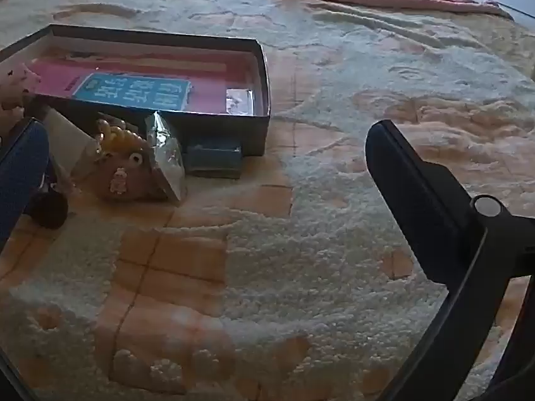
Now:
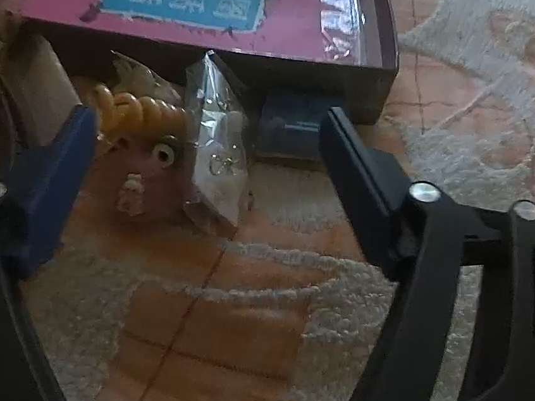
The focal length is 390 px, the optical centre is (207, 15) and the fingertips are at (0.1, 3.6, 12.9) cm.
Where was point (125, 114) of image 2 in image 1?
[114, 138]
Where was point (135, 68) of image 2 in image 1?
[111, 122]
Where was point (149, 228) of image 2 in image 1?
[127, 204]
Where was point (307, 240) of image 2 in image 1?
[220, 202]
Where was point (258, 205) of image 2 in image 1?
[191, 193]
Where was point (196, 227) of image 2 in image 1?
[156, 202]
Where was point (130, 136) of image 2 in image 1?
[115, 151]
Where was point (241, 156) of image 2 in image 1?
[180, 160]
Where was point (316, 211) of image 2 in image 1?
[224, 191]
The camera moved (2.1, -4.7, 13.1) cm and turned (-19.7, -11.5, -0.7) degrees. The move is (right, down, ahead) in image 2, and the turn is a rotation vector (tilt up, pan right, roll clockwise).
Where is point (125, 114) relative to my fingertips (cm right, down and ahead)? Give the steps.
Same point in image 1: (114, 138)
Lens distortion: small
With the camera's turn undone = (114, 138) rotated by (19.7, 11.5, 0.7) degrees = (196, -2)
Parallax in y = -2 − 114 = -116 px
Pixels from centre = -2 − 15 = -17 px
Depth = (focal length × move down − pixels from centre × move ahead) ÷ parallax = (390 × (-4.7) − (-17) × 13.1) ÷ (-116) = (-1833 − (-222.7)) ÷ (-116) = -1610.3 ÷ (-116) = 13.9 cm
Right of the camera ≈ -3.0 cm
Down from the camera ≈ 3.7 cm
From the fingertips = (right, down, depth) − fingertips = (-3.0, 3.7, 13.9) − (0.1, 3.6, 12.9) = (-3.1, 0.1, 1.0) cm
Would closing now pinch that exact spot? maybe
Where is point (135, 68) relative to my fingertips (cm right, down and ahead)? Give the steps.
Same point in image 1: (111, 122)
Lens distortion: too large to triangulate
Depth ≈ 18.2 cm
Right of the camera = (x − centre x) × depth ÷ focal length = (135 − 207) × 18.2 ÷ 390 = -3.4 cm
Down from the camera = (y − centre y) × depth ÷ focal length = (68 − 15) × 18.2 ÷ 390 = 2.5 cm
From the fingertips = (right, down, depth) − fingertips = (-3.4, 2.5, 18.2) − (0.1, 3.6, 12.9) = (-3.5, -1.1, 5.3) cm
Would closing now pinch that exact spot? no
